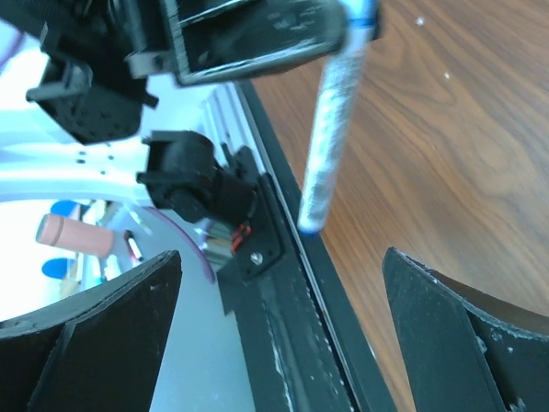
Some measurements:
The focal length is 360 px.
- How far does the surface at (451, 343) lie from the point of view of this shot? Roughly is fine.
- Around 3 inches.
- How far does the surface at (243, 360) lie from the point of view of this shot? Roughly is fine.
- Around 16 inches.
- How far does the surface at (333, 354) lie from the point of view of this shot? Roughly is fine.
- Around 13 inches.
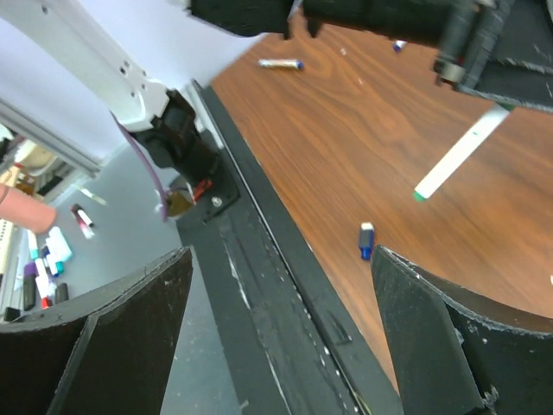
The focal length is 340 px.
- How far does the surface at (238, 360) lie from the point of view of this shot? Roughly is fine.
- Around 15 inches.
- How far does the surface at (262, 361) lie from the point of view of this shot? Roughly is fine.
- Around 14 inches.
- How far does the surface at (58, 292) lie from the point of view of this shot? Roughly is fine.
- Around 23 inches.
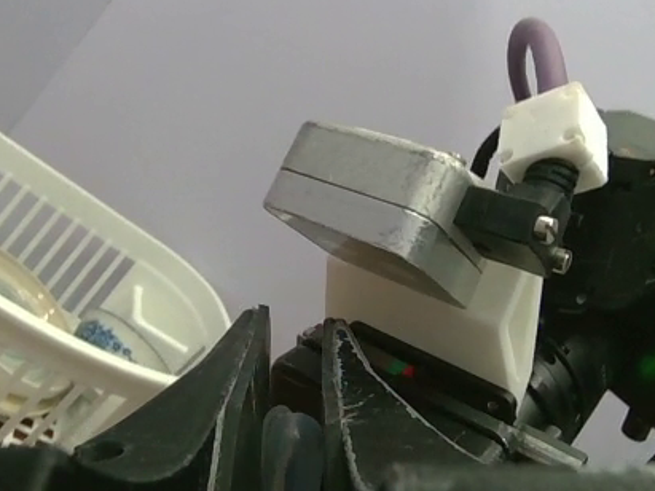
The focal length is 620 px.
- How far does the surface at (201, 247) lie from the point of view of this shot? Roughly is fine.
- Around 31 inches.
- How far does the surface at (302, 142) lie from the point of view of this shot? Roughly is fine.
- Around 5 inches.
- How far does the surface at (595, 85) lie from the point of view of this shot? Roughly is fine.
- Around 27 inches.
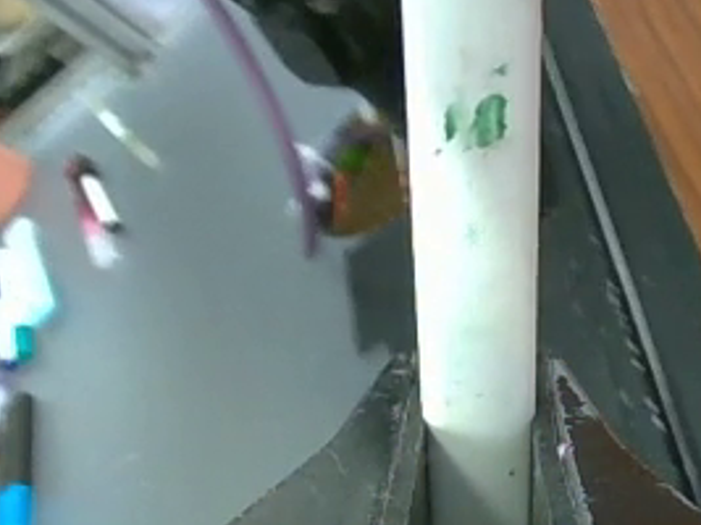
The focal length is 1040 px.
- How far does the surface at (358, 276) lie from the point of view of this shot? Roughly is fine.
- Around 20 inches.
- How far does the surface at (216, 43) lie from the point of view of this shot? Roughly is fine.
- Around 29 inches.
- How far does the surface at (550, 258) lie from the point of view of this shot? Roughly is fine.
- Around 17 inches.
